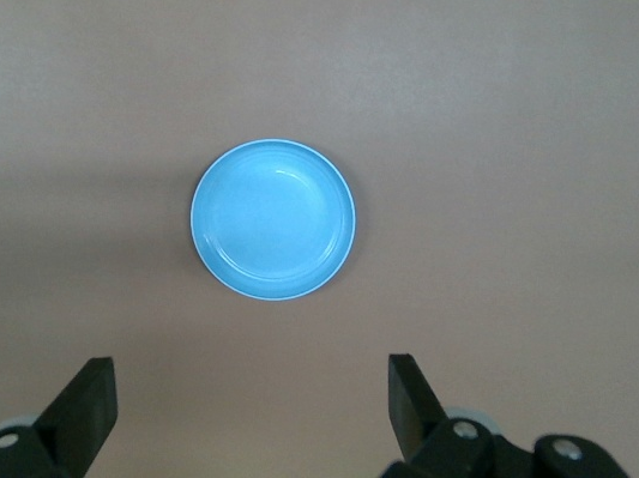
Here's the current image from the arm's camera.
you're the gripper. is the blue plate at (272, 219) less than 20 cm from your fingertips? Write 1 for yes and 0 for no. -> 0
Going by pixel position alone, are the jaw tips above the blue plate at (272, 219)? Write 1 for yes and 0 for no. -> 0
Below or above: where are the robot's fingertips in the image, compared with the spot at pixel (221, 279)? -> below
